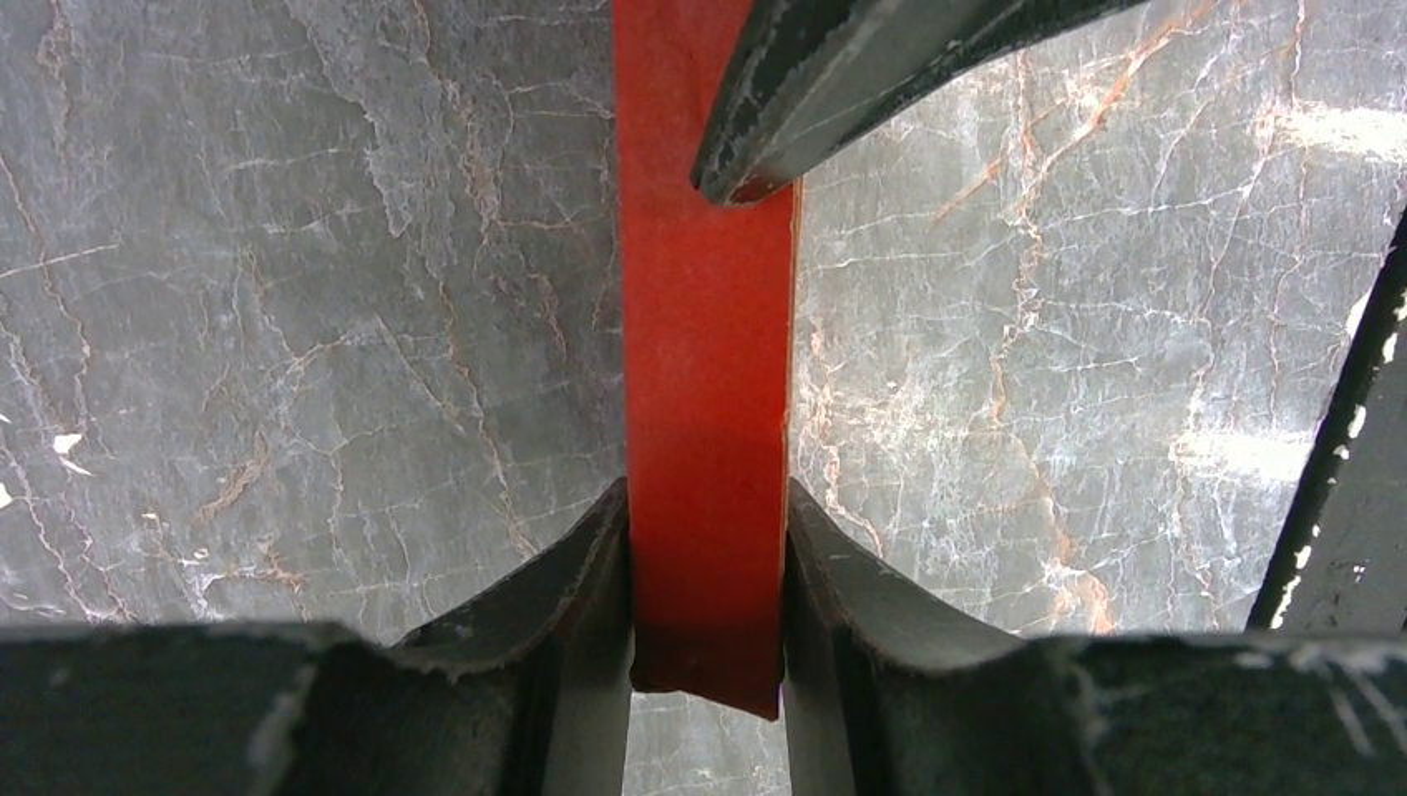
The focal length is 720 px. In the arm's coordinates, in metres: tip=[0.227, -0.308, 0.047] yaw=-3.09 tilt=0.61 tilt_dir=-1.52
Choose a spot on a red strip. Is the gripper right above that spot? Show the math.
Red strip: pixel (710, 256)
Spot straight below the gripper: (705, 489)
Gap right in the image ≈ 0.002 m
Gap up in the image ≈ 0.051 m
Image right, in the arm's axes = (cos(yaw), sin(yaw)) = (cos(-3.09), sin(-3.09)) = (-0.999, -0.052)
Image up, in the arm's axes = (-sin(yaw), cos(yaw)) = (0.052, -0.999)
Move = gap right · image right + gap up · image up = 0.002 · (-0.999, -0.052) + 0.051 · (0.052, -0.999) = (0.001, -0.051) m
Goal = tip + move = (0.227, -0.308) + (0.001, -0.051) = (0.228, -0.359) m
Length of the move = √(0.001² + (-0.051)²) = 0.051 m
Lined up (within 0.02 m)? 0.051 ≥ 0.02, so no
